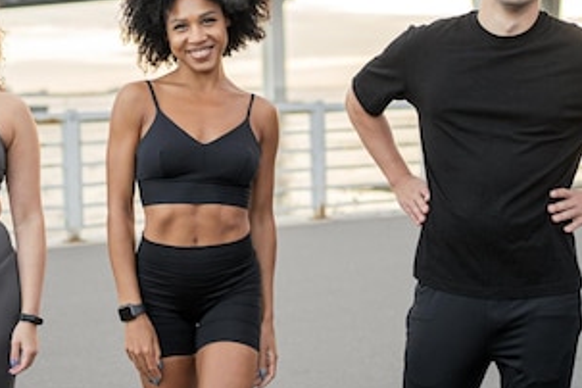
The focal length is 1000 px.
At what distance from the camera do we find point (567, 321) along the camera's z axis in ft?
8.31

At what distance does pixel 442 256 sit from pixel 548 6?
43.8 m

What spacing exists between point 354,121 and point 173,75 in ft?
1.75

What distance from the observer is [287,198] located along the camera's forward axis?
60.3 feet

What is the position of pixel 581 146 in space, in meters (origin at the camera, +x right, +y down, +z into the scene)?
(0.72, -0.12, 2.55)

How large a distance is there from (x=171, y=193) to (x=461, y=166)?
746mm

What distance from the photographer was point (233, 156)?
263 cm

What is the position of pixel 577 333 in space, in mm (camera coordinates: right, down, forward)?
(710, 344, 2587)

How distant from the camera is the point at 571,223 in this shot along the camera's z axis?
2.54 metres

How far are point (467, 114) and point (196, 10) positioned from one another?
774 millimetres

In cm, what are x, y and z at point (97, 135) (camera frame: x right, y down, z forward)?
(-788, -236, 4001)

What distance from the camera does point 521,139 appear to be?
2506mm

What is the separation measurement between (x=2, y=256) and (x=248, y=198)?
2.27 feet

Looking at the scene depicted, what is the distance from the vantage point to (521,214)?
2.50 metres

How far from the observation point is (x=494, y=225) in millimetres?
2515

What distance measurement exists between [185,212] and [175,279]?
0.18 metres

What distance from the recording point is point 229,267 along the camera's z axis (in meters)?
2.64

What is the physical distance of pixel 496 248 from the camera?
2.52 m
